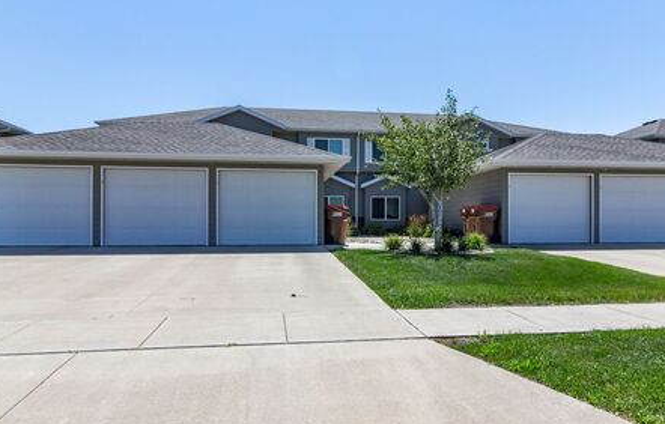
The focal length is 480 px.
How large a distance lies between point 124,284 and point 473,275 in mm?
6766

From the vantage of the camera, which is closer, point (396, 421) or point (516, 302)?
point (396, 421)

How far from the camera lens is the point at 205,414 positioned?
3.55 m

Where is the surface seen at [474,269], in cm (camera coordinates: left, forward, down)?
(-308, 1040, 125)

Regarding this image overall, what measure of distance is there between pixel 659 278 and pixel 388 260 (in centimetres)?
569

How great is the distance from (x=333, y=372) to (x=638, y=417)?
2.41m

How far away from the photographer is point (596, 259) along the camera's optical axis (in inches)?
522

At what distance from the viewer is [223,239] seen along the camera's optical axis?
16314 millimetres

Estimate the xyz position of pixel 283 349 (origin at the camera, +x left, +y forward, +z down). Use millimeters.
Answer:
(516, 5098, 1456)

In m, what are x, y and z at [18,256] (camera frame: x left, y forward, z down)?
(8.54, 13.22, 1.21)

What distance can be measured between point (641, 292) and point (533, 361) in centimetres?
485

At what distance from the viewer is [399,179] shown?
14.2 metres

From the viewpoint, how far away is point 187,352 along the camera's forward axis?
5.00 meters

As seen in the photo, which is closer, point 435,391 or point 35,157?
point 435,391

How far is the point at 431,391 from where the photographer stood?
13.1 feet

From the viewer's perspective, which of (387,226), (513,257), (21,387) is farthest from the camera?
(387,226)

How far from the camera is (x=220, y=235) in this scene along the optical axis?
16.3 m

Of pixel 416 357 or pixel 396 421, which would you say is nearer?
pixel 396 421

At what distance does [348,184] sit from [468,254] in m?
13.9

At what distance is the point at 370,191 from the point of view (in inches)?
1048

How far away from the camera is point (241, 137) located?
59.4ft

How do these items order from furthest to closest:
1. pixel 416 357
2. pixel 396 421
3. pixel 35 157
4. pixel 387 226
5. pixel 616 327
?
pixel 387 226 → pixel 35 157 → pixel 616 327 → pixel 416 357 → pixel 396 421

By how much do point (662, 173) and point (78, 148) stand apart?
20.7m
